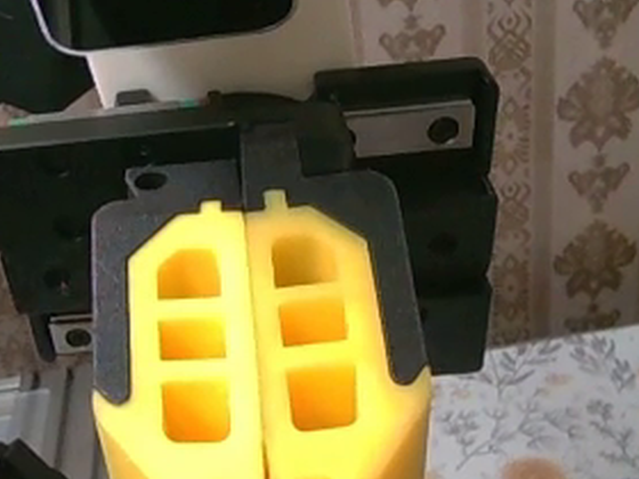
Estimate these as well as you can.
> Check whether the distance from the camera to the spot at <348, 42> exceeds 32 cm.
no
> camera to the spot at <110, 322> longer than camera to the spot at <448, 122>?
no
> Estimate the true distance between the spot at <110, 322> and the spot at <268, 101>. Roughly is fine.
6 cm
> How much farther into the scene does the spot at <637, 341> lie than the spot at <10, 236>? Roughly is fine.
54 cm
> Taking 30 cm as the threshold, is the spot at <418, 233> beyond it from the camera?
no
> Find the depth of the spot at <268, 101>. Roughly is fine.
18 cm
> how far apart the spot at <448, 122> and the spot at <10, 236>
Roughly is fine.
9 cm
